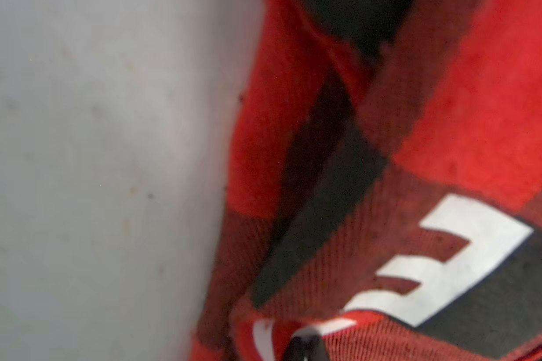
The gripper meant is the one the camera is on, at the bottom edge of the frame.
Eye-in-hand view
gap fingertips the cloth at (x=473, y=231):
63 mm
